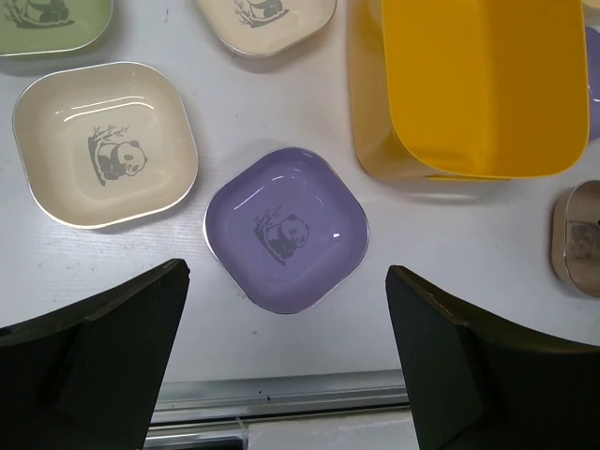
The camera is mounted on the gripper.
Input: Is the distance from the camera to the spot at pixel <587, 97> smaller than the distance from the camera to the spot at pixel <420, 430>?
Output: No.
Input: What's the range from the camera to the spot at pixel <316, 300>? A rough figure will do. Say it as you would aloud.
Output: Thirty-six centimetres.
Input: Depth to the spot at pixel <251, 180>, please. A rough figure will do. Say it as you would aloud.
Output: Thirty-eight centimetres.
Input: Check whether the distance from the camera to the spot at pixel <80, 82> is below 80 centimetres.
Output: Yes.
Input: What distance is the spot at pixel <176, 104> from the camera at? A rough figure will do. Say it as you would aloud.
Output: Thirty-six centimetres.
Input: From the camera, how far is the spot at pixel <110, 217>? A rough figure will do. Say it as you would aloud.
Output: Thirty-four centimetres.
